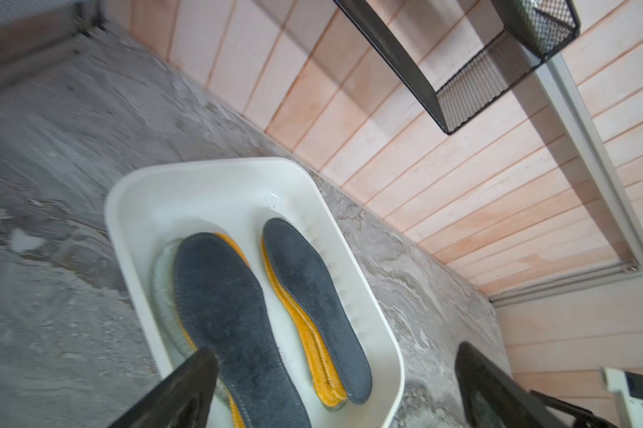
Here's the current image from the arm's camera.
how much do i slide the jaws over and up or down so they're lined up on the yellow insole at x=329, y=390
A: left 0.9 cm; up 22.8 cm
B: left 0.9 cm; down 22.8 cm
B
How far are the fingers' ends from the dark grey fuzzy insole at x=301, y=271?
A: 36.2 cm
B: 55.9 cm
C: 23.4 cm
C
Would a 6 cm advance of the TCP along its approach vector fall short of the yellow insole at x=329, y=390?
A: No
B: Yes
B
What is the lateral distance, with direction, from the gripper tips to the white storage box at x=168, y=202?
A: left 18.8 cm
B: right 18.8 cm
A
distance camera the white storage box at x=168, y=202
A: 26.7 cm
B: 12.2 cm
A
